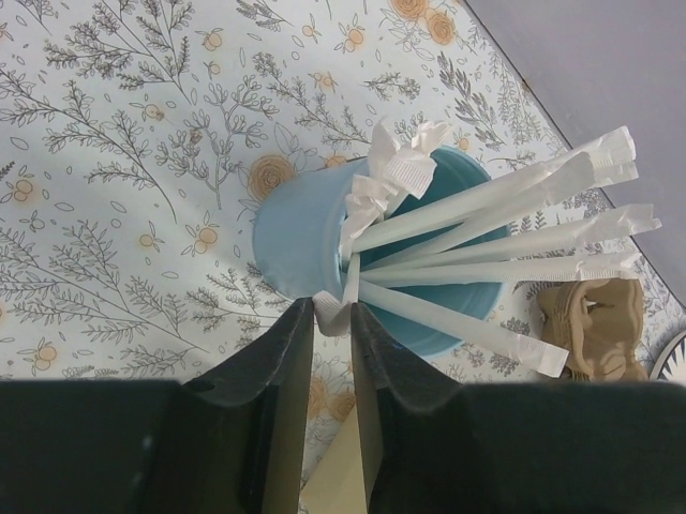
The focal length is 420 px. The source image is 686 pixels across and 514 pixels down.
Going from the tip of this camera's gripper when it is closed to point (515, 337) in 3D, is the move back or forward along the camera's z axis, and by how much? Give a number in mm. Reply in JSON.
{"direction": "forward", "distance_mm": 50}

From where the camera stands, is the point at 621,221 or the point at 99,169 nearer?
the point at 621,221

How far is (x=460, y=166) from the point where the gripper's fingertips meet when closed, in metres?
0.114

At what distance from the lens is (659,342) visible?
55.5cm

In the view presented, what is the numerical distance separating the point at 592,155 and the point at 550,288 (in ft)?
0.964

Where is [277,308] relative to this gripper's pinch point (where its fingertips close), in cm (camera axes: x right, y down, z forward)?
(-4.5, 2.1, 18.9)

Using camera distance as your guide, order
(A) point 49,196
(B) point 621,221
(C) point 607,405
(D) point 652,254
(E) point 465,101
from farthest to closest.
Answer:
(D) point 652,254, (E) point 465,101, (A) point 49,196, (B) point 621,221, (C) point 607,405

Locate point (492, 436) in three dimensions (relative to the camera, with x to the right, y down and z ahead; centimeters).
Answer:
(1.1, 1.3, 3.0)

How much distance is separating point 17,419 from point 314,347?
33.0 centimetres

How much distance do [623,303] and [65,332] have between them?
0.504 metres

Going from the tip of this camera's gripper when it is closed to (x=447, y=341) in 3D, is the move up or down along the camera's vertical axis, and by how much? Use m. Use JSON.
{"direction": "down", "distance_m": 0.024}

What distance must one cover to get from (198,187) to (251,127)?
0.199 feet

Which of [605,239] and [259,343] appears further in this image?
[605,239]

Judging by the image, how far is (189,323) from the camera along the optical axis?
312 mm

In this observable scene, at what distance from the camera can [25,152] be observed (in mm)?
263

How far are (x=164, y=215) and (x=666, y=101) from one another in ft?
1.432

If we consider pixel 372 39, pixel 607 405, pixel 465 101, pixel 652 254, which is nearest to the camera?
pixel 607 405

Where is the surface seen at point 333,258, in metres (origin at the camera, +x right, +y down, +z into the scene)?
(0.000, -0.001, 0.181)

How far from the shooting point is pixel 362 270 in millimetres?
273

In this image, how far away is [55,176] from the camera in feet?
0.888

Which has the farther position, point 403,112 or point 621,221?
point 403,112

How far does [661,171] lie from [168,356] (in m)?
0.505

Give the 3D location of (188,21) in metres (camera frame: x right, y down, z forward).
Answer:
(-0.104, -0.169, 0.294)

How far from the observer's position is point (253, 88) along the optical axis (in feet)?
1.035

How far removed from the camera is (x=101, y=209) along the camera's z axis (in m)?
0.283

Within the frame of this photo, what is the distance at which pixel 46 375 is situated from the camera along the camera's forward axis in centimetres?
27.8

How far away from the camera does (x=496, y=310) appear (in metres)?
0.433
